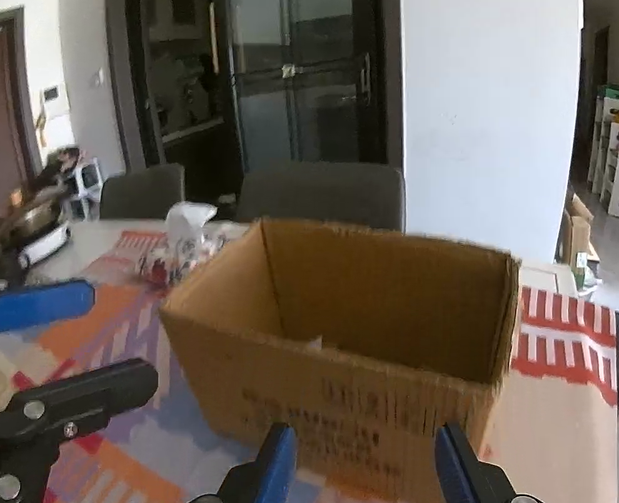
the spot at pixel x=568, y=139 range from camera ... 41.5 in
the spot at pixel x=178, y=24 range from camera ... 95.9 in
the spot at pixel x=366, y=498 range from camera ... 9.8 in
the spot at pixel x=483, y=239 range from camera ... 53.3 in
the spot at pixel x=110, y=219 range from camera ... 42.6 in
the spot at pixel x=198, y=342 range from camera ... 9.8 in
